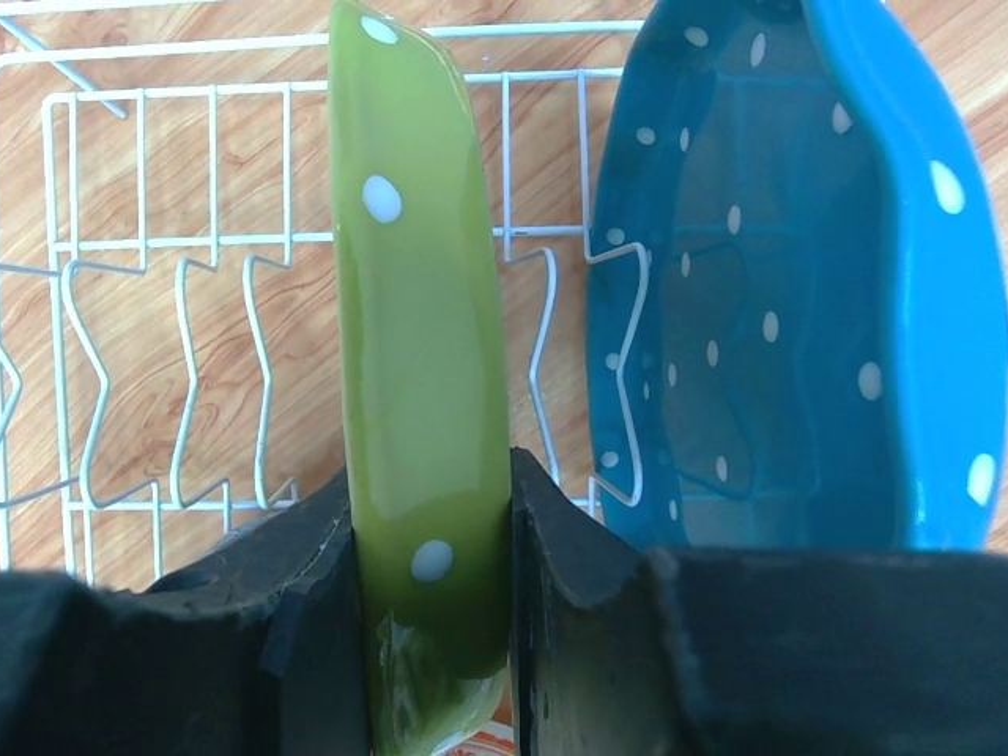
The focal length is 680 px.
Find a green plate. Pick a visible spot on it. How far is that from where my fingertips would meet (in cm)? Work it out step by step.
Where the fingertips would meet: at (448, 456), depth ≈ 14.9 cm
Green plate: at (419, 290), depth ≈ 9.8 cm
Ahead = object depth − fingertip depth = 9.8 − 14.9 = -5.1 cm
Right of the fingertips ≈ -0.2 cm
Down from the fingertips ≈ -3.0 cm
Total distance = √(ahead² + right² + down²) = √((-5.1)² + (-0.2)² + (-3.0)²) = 5.9 cm
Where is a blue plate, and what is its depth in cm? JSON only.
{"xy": [818, 355], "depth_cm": 13.3}
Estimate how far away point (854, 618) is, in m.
0.033
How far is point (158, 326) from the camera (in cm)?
30.5
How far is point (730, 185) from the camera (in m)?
0.176
